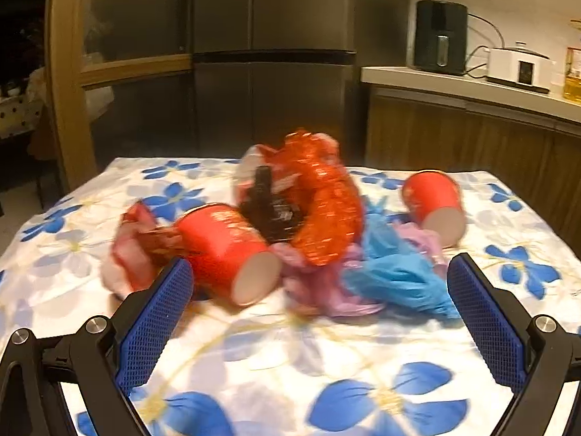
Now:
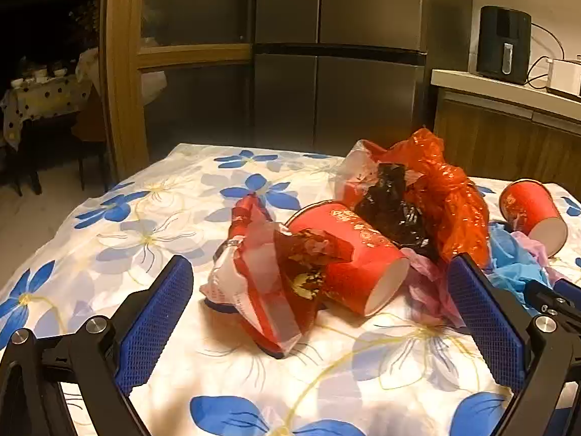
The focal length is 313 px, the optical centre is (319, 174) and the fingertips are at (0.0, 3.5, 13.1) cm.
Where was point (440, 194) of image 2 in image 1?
[312, 191]
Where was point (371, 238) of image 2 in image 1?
[240, 234]
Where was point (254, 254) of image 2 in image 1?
[123, 249]
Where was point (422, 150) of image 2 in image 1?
[295, 151]
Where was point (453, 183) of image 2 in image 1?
[321, 180]
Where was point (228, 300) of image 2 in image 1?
[112, 288]
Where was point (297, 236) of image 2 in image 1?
[150, 233]
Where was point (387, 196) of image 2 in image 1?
[260, 196]
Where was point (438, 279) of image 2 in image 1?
[316, 271]
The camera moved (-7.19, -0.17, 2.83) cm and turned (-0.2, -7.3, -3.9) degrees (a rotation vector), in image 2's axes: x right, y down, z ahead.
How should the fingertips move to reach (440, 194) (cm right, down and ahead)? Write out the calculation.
In image 1: (312, 191)
Lens distortion: too large to triangulate
Estimated depth ~ 24.1 cm
Right of the camera ~ 9.9 cm
Down from the camera ~ 1.7 cm
From the fingertips = (right, down, depth) - fingertips = (9.9, 1.7, 24.1) - (0.0, 3.5, 13.1) = (9.9, -1.8, 11.0) cm
Would the fingertips close on that exact spot? no
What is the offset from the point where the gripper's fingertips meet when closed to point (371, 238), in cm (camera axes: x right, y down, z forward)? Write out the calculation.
In image 1: (240, 234)
Lens distortion: small
With the camera's turn undone = (240, 234) rotated by (0.2, 7.3, 3.9) degrees = (278, 227)
Disparity in x = 278 - 371 = -93 px
Pixels from centre = 278 - 319 = -41 px
Depth = (focal length * move right - pixels from centre * move ahead) / disparity = (313 * (-7.19) - (-41) * 2.83) / (-93) = (-2250.47 - (-116.03)) / (-93) = -2134.44 / (-93) = 23.0 cm
Right of the camera ~ 3.9 cm
Down from the camera ~ 4.8 cm
From the fingertips = (right, down, depth) - fingertips = (3.9, 4.8, 23.0) - (0.0, 3.5, 13.1) = (3.9, 1.3, 9.9) cm
Would the fingertips close on that exact spot? no
